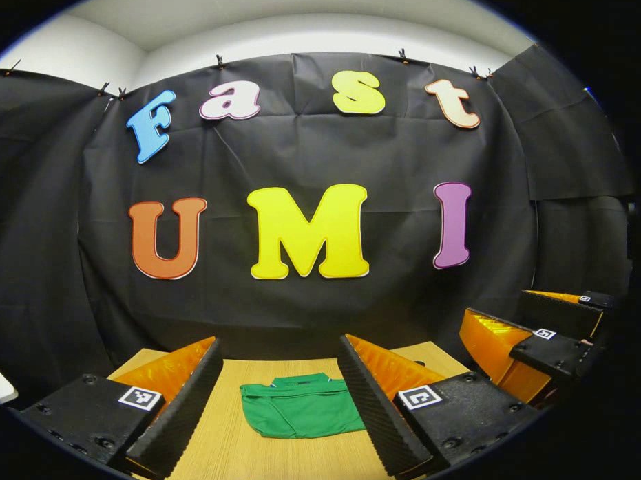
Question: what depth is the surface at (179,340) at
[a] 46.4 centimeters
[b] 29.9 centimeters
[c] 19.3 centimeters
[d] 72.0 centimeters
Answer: a

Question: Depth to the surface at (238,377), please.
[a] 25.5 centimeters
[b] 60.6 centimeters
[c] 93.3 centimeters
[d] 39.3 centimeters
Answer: d

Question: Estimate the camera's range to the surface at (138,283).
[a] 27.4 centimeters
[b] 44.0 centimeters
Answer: b

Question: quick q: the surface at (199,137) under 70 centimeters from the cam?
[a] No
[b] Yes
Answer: b

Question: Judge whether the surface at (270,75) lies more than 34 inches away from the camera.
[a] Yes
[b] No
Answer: b

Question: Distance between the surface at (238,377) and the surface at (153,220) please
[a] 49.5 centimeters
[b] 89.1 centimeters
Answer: a

